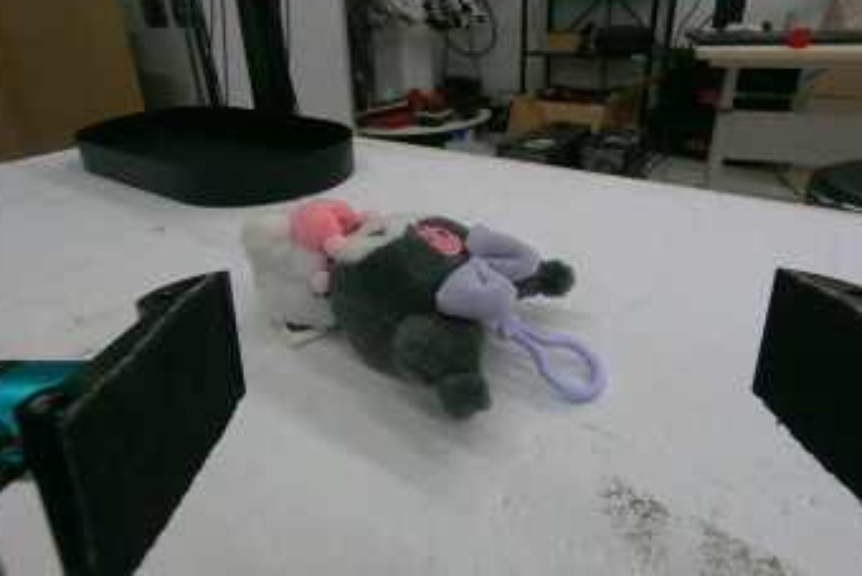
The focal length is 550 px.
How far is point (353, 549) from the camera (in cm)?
14.8
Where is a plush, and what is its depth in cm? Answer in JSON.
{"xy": [414, 280], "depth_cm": 19.1}
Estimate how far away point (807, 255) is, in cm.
29.5
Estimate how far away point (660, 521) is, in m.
0.152
